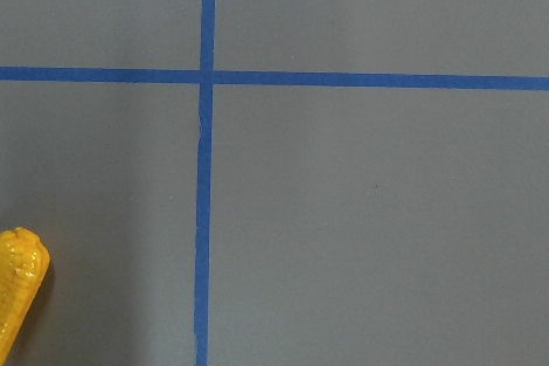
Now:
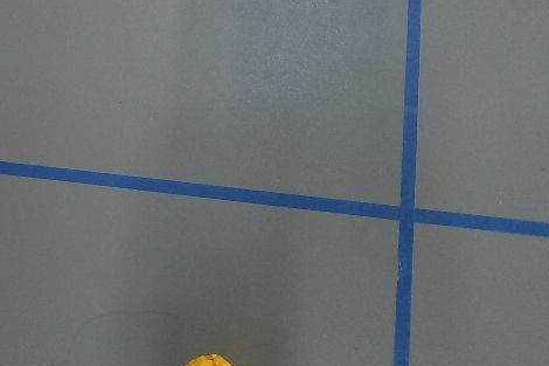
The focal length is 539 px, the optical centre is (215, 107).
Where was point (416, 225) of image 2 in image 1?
[214, 86]
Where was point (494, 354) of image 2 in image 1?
[286, 196]
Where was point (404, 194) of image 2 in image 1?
[204, 57]
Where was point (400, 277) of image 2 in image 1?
[200, 137]
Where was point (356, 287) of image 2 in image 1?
[160, 150]
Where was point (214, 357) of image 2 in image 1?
[18, 229]
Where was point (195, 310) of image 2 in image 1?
[3, 190]
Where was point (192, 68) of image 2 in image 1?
out of view
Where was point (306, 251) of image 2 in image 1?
[110, 122]
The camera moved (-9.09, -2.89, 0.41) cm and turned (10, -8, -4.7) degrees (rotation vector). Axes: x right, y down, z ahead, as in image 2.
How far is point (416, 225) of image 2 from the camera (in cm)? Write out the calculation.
Same point in image 1: (214, 86)
Lens distortion: small
Corrected for the turn = (214, 86) rotated by (-10, 8, 4.7) degrees = (288, 184)
Shift in x = 288 - 416 = -128 px
Pixels from centre = 288 - 215 = 73 px
Depth = (focal length * move right - pixels from centre * move ahead) / shift = (539 * (-9.09) - 73 * 0.41) / (-128) = (-4899.51 - 29.93) / (-128) = -4929.44 / (-128) = 38.5 cm
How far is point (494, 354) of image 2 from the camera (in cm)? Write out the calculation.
Same point in image 1: (286, 196)
Lens distortion: small
Corrected for the turn = (286, 196) rotated by (-10, 8, 4.7) degrees = (358, 310)
Shift in x = 358 - 494 = -136 px
Pixels from centre = 358 - 215 = 143 px
Depth = (focal length * move right - pixels from centre * move ahead) / shift = (539 * (-9.09) - 143 * 0.41) / (-136) = (-4899.51 - 58.63) / (-136) = -4958.14 / (-136) = 36.5 cm
